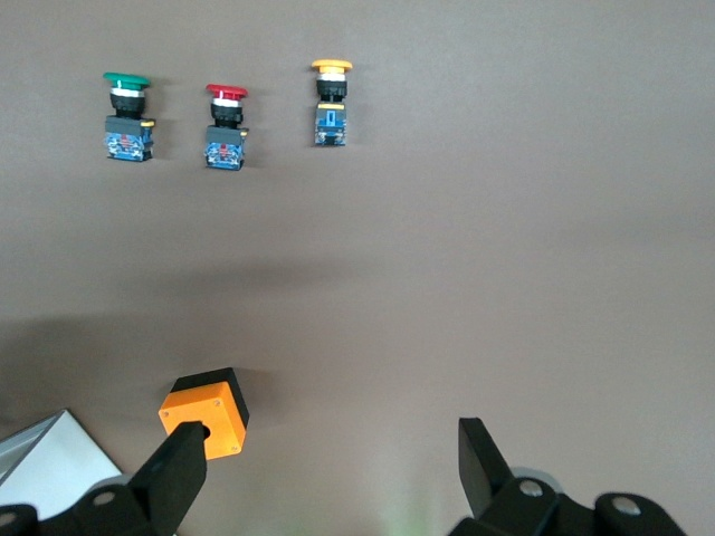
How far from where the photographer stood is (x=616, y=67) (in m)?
0.445

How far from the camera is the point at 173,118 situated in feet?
1.410

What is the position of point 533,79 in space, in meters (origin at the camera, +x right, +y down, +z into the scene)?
(0.179, -0.196, 0.443)

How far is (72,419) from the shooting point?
52.1 cm

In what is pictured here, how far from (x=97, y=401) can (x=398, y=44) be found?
536 millimetres

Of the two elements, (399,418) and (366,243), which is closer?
(366,243)

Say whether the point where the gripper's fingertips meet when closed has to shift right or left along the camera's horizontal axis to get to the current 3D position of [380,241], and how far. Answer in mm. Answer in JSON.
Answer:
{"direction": "right", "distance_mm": 34}

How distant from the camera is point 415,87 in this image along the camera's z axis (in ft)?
1.435

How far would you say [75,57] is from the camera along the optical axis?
0.406m

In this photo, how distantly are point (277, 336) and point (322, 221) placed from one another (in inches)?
5.92

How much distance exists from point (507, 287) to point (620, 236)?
0.475 ft

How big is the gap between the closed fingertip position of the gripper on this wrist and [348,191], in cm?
33.5

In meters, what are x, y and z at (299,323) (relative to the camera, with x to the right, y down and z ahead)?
(-0.071, 0.063, 0.514)

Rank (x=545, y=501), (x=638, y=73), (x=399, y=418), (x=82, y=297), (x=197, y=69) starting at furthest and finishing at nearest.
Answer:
1. (x=399, y=418)
2. (x=82, y=297)
3. (x=638, y=73)
4. (x=197, y=69)
5. (x=545, y=501)

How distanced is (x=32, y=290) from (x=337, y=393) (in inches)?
14.51

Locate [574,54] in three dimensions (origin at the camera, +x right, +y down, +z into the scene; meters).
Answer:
(0.220, -0.221, 0.438)

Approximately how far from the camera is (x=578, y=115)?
0.458 m

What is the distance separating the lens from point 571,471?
62.3 cm

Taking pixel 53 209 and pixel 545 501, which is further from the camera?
pixel 53 209

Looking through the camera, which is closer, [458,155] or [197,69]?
[197,69]

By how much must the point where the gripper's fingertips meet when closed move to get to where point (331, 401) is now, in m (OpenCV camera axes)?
(-0.026, 0.109, 0.389)

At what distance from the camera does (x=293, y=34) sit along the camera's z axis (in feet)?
1.353

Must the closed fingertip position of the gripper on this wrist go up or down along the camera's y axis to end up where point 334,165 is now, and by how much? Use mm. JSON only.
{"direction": "up", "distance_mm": 169}

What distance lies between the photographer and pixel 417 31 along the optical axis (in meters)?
0.420

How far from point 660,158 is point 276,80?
0.428 m

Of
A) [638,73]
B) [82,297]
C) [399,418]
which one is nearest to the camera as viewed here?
[638,73]

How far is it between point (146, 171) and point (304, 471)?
1.406 feet
